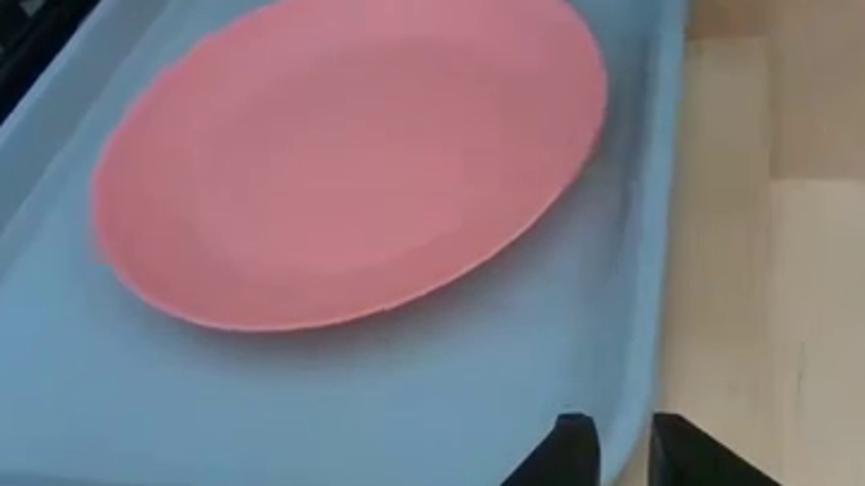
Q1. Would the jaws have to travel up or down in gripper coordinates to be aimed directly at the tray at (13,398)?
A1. In the end effector's frame, the vertical direction toward the tray at (13,398) is down.

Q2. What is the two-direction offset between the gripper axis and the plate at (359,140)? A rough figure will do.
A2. Translate 105 millimetres to the left and 6 millimetres up.

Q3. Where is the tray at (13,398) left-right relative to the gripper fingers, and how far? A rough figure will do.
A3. 242 millimetres to the left, roughly.

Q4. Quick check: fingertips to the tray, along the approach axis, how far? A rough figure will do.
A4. About 206 millimetres along the axis.

